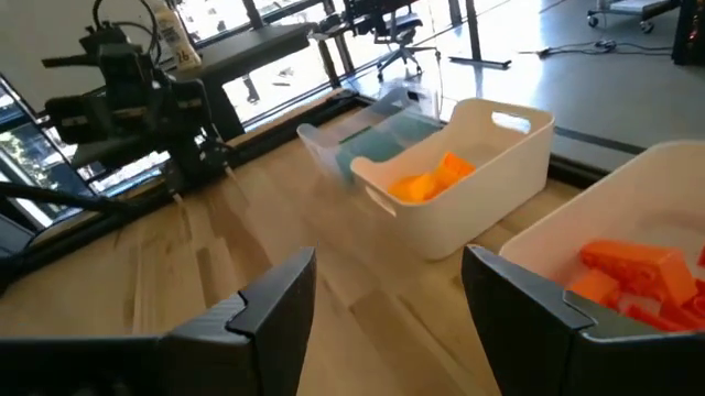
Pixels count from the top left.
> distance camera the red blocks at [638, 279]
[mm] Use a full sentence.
The camera's distance to the red blocks at [638, 279] comes out to 241mm.
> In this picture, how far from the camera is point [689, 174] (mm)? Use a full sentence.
The image puts point [689, 174] at a depth of 282mm.
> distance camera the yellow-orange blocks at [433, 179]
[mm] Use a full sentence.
From the viewpoint of this photo, the yellow-orange blocks at [433, 179] are 404mm away.
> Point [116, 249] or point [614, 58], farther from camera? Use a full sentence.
Between point [614, 58] and point [116, 249], the one that lies farther from the camera is point [614, 58].
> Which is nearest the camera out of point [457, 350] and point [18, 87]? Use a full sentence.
Of the two, point [457, 350] and point [18, 87], the one nearest the camera is point [457, 350].
